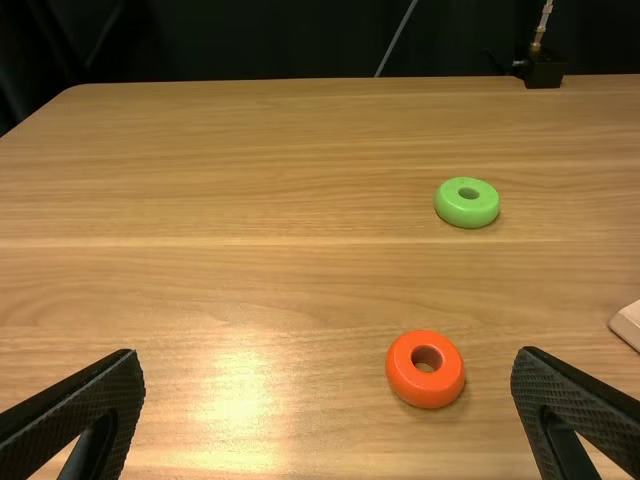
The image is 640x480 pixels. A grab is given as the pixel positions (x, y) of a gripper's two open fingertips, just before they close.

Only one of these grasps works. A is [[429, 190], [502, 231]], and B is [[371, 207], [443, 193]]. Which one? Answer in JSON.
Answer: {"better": "A", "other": "finger_hits_object"}

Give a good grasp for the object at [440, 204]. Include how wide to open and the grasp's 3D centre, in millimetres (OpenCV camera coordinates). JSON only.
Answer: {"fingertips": [[422, 199], [510, 218]], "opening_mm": 74, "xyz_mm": [120, -25, 332]}

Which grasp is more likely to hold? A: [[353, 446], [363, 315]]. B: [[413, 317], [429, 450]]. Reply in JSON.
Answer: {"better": "B", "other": "misses"}

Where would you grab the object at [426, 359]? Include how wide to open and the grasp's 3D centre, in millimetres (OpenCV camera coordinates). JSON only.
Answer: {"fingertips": [[367, 356], [480, 397]], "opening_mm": 64, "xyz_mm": [56, 78, 220]}

